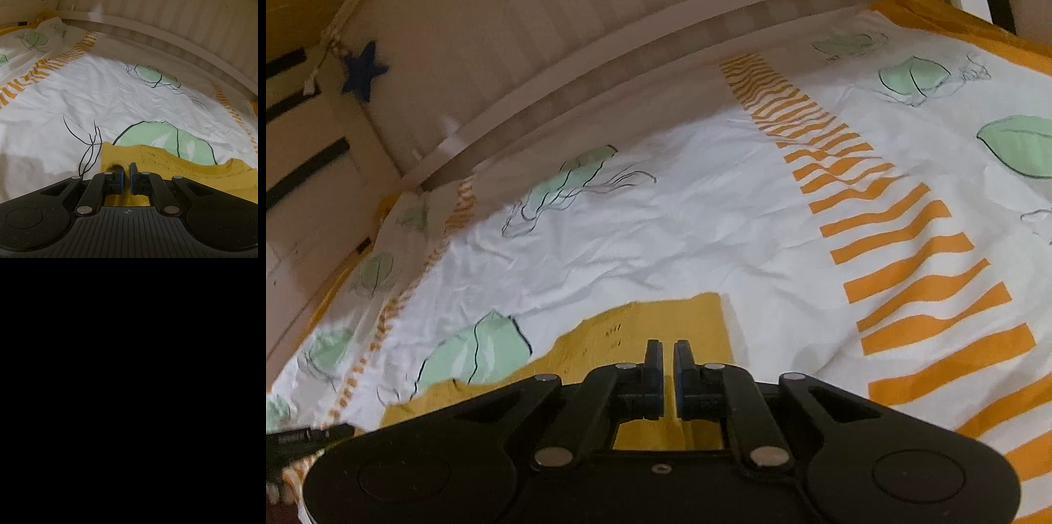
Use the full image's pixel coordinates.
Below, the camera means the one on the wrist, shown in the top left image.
What distance is the mustard-yellow knitted garment @ (169, 164) from the camera at?
=> about 10.2 inches
Tell me whether pixel (180, 167) is closer to the camera than the pale wooden slatted headboard @ (199, 35). Write 1 for yes and 0 for no.
=> 1
Say the depth of the crumpled white cotton sheet @ (90, 103).
=> about 13.2 inches
Pixel (114, 144) and pixel (136, 95): which of them is farther from the lens?
=> pixel (136, 95)
How far is pixel (233, 47) from where the picture was taken?
=> about 30.2 inches
What is the depth value of pixel (176, 163)?
=> about 10.5 inches
